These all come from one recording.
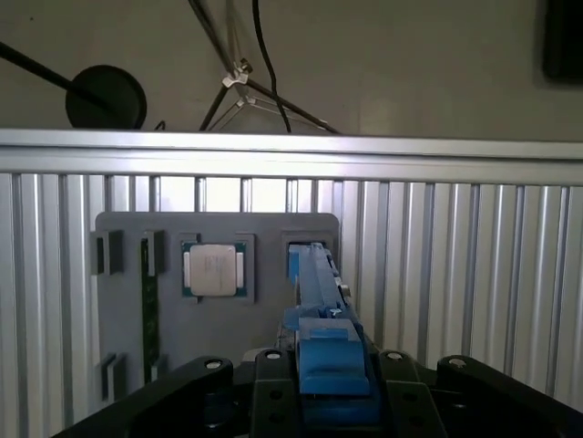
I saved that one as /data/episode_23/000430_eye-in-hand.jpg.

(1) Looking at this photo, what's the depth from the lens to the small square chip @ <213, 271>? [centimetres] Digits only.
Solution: 29.5
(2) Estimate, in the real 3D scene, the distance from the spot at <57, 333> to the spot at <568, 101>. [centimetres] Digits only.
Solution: 142.4
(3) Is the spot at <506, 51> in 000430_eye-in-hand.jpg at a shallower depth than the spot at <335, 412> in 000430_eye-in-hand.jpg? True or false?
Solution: false
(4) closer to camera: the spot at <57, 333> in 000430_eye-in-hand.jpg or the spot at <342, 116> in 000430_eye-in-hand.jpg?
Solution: spot at <57, 333> in 000430_eye-in-hand.jpg
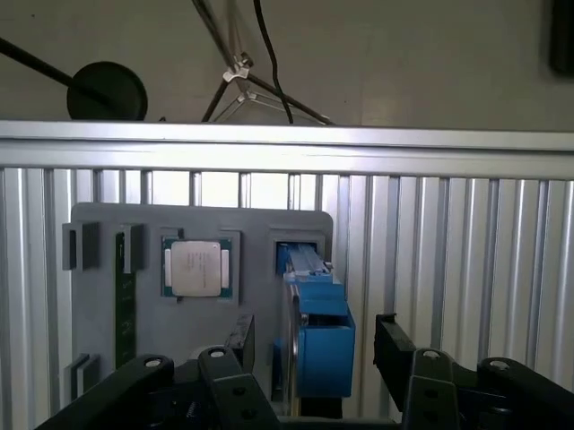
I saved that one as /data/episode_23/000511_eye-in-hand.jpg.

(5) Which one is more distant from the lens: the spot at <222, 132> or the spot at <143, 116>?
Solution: spot at <143, 116>
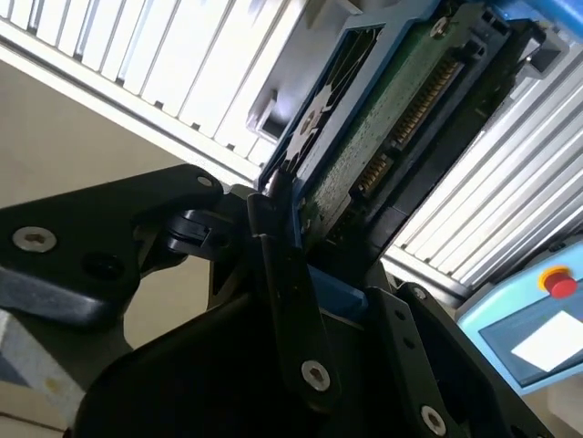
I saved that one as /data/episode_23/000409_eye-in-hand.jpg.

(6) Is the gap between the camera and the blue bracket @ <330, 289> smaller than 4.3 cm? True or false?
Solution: false
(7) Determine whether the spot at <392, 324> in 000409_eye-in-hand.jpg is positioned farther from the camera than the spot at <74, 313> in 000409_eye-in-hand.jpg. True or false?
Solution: true
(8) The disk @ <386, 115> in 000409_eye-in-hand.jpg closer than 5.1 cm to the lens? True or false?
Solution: false
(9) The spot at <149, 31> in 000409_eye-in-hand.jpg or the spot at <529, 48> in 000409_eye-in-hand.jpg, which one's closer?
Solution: spot at <529, 48> in 000409_eye-in-hand.jpg
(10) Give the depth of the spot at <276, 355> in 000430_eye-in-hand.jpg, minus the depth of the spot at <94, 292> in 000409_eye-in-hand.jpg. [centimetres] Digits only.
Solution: 5.2
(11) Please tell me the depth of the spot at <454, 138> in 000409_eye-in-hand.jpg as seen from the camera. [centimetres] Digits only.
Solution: 10.2
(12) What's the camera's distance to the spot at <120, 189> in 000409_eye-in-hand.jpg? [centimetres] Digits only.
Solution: 9.0
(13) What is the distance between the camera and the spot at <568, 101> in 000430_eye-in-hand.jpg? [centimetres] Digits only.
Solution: 111.6
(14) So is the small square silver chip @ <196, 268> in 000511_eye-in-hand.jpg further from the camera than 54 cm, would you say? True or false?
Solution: false
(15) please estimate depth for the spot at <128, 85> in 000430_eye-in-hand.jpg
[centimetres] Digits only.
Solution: 109.9
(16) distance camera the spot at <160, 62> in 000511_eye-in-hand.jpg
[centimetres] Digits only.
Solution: 109.8
